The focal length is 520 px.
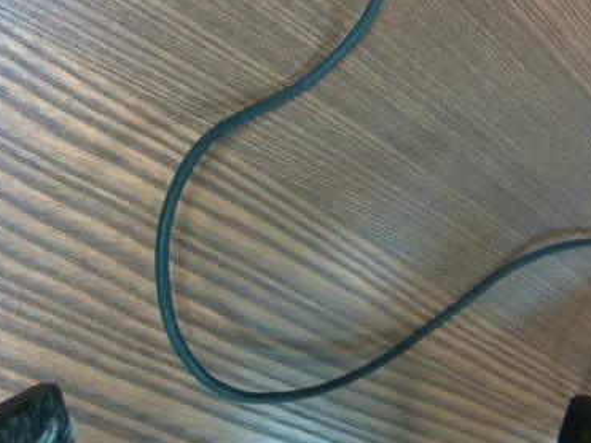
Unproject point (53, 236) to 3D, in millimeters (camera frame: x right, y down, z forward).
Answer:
(-79, 5, 173)

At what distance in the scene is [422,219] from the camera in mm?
228

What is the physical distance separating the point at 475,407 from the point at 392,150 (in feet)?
0.490

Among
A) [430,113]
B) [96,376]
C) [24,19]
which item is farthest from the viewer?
[430,113]

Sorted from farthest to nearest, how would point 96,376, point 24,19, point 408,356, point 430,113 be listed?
1. point 408,356
2. point 430,113
3. point 96,376
4. point 24,19

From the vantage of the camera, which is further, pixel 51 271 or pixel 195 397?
pixel 195 397

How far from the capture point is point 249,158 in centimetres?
19.2

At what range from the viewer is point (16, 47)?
0.158m

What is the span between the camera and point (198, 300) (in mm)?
197

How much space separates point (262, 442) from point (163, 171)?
0.404ft

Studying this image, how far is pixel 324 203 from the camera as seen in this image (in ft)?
0.683

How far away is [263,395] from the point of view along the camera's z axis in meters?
0.215

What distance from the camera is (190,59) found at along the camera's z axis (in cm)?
17.7

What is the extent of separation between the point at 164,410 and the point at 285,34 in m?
0.149

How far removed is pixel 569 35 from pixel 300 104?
0.142 metres

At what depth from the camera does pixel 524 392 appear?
0.281 metres

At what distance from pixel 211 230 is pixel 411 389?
0.130 metres

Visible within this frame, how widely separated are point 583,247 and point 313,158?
17.2 centimetres

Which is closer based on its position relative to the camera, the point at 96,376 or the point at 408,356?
the point at 96,376

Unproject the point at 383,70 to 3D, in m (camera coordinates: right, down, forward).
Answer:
(0.035, -0.060, 0.206)

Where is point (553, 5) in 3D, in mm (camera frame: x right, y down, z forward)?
(118, -99, 232)

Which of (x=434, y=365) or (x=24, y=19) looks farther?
(x=434, y=365)

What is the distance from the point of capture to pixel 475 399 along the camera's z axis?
266mm
